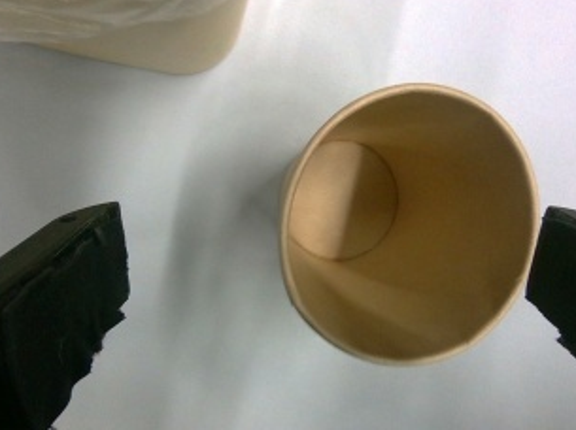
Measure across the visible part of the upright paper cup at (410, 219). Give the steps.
Real size ≈ 7.3 cm
Opposite edges: (410, 83), (410, 363)
Apparent size = 363 - 83 = 280 px
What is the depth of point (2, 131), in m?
0.164
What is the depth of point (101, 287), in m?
0.079
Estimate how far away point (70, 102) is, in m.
0.167
